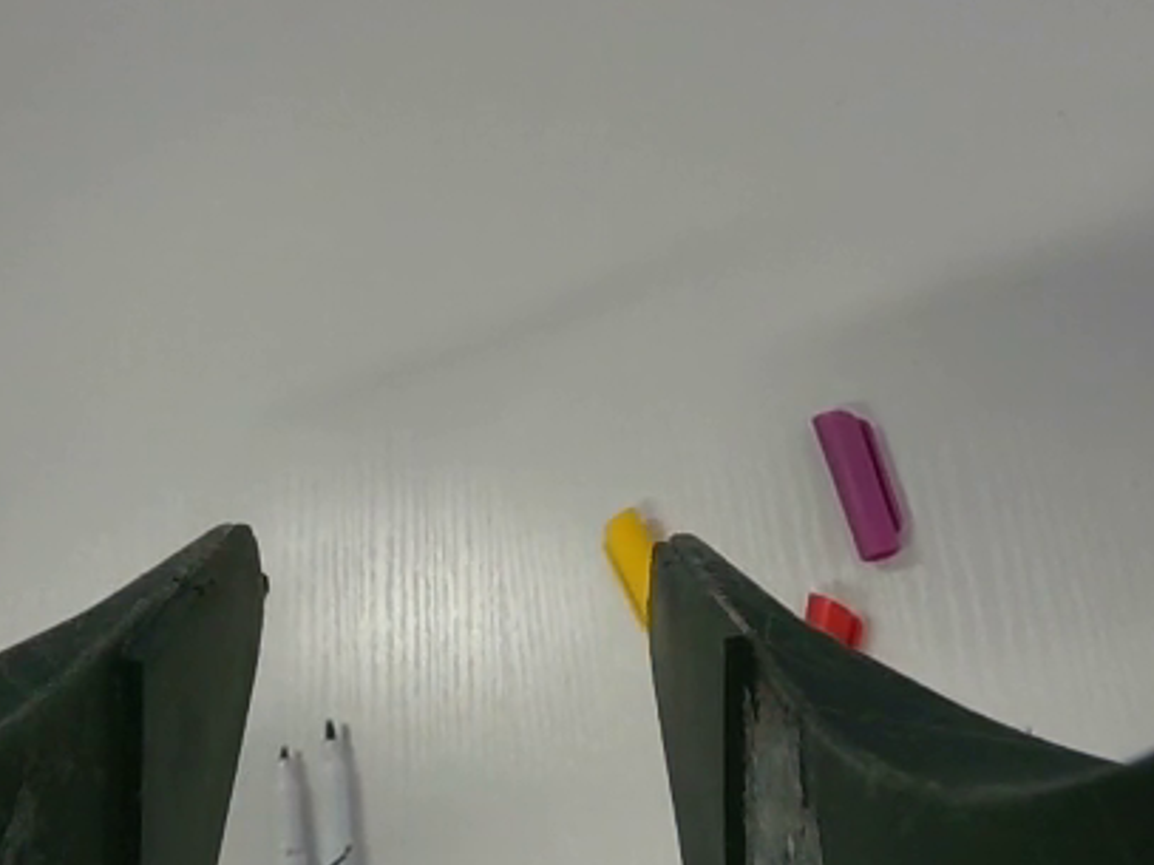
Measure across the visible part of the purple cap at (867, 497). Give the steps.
Actual span ≈ 4.2 cm
Opposite edges: (837, 410), (889, 557)
Span in pixels = √((889 - 837)² + (557 - 410)²) = 156 px
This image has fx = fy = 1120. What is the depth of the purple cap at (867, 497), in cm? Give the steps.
Distance from the camera = focal length × actual span / span in pixels = 1120 × 4.2 / 156 = 30.2 cm
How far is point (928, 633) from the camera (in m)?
0.285
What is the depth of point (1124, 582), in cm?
26.9
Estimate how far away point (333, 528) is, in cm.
37.6
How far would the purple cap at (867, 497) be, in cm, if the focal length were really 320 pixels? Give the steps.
Distance from the camera = focal length × actual span / span in pixels = 320 × 4.2 / 156 = 8.6 cm
